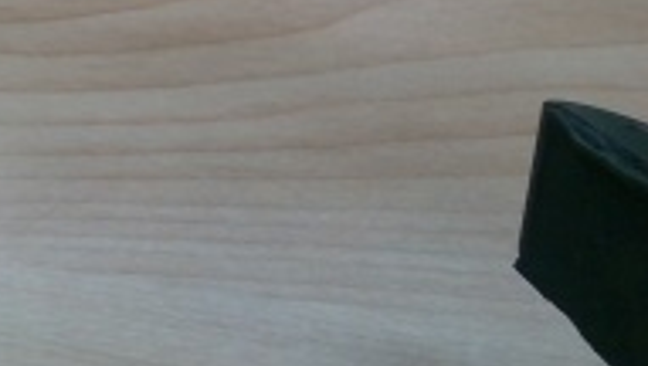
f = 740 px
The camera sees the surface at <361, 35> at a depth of 6.7 in.
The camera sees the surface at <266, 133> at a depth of 6.1 in.
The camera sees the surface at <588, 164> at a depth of 3.5 in.
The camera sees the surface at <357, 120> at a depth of 6.2 in.
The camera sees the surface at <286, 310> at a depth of 5.4 in.
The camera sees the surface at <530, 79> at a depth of 6.6 in.
